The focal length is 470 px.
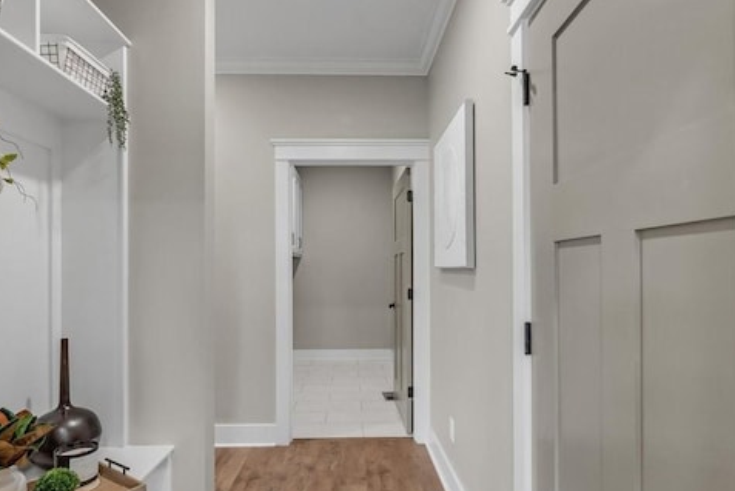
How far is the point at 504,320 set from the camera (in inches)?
65.2

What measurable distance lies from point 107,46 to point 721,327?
2.23 meters

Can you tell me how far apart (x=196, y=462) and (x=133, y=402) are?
1.20 ft

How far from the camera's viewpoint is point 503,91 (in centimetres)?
171

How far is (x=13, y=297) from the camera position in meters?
1.59

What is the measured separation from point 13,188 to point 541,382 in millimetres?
1835

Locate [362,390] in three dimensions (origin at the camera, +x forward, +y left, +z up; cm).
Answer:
(488, 5, -154)

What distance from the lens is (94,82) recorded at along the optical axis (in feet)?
5.86

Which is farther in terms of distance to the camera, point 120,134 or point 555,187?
point 120,134

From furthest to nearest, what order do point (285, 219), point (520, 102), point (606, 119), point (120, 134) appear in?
1. point (285, 219)
2. point (120, 134)
3. point (520, 102)
4. point (606, 119)

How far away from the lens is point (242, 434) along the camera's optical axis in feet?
10.7

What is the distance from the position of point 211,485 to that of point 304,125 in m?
2.39

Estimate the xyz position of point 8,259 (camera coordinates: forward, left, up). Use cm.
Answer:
(158, 122, -5)

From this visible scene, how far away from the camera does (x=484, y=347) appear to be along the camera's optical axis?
6.33 ft

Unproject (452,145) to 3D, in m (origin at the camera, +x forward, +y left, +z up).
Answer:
(2.40, -0.42, 0.50)

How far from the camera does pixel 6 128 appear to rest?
1.58 m

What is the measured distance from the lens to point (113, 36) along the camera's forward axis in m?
1.90

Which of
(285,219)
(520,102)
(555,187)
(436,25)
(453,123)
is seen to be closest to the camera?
(555,187)

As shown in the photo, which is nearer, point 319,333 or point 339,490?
point 339,490

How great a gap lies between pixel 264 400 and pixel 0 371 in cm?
197

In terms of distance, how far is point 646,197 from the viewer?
870 mm

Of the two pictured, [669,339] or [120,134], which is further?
[120,134]

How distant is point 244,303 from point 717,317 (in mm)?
3003
